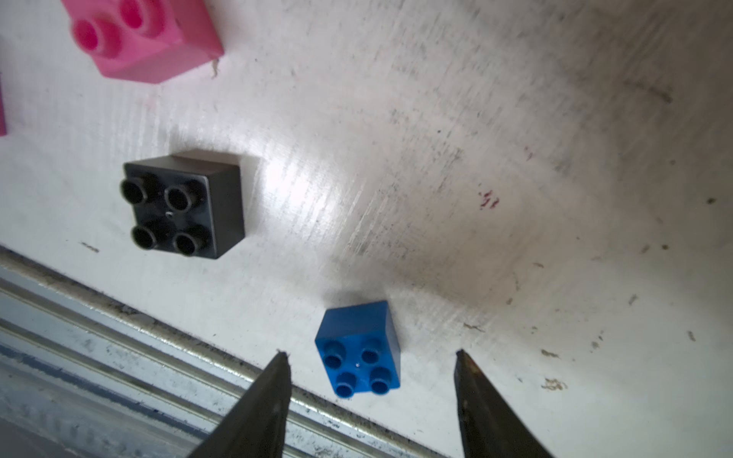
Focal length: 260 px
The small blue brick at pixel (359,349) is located 15 mm from the end effector's fingertips.
